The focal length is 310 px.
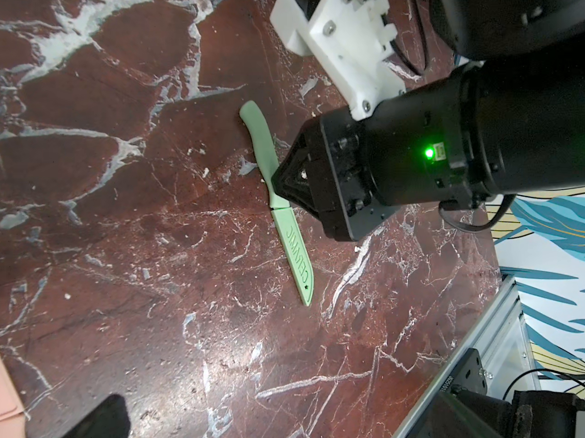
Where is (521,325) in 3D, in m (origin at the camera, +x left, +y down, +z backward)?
(-0.440, 0.194, -0.610)

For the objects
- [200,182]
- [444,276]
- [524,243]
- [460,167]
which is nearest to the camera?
[460,167]

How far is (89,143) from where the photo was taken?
0.615 ft

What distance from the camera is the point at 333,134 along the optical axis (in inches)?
6.34

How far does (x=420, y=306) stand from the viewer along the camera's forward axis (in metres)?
0.40

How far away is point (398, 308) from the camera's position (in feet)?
1.22

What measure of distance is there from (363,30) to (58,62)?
180 millimetres

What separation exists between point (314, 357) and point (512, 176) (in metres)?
0.21

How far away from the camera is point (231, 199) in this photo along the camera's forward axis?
9.69 inches

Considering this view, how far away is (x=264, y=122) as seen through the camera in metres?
0.27

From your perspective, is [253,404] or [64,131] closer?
[64,131]

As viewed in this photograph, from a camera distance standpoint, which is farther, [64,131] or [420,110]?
[64,131]

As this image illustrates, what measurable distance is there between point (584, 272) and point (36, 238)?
2.410 feet

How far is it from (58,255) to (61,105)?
0.08 meters

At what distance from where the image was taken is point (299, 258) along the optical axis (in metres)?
0.28

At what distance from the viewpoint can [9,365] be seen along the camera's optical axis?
15.1cm

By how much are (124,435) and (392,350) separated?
0.32 metres

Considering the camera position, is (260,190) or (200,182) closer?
(200,182)

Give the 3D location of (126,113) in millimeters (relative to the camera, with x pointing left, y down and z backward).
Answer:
(111, -66, -203)

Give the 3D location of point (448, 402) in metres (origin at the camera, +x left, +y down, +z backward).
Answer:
(-0.044, 0.049, -0.087)

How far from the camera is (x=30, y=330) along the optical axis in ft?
0.52

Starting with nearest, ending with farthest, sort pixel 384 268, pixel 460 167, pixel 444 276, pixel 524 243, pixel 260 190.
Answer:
pixel 460 167, pixel 260 190, pixel 384 268, pixel 444 276, pixel 524 243

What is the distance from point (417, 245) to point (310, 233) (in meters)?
0.19
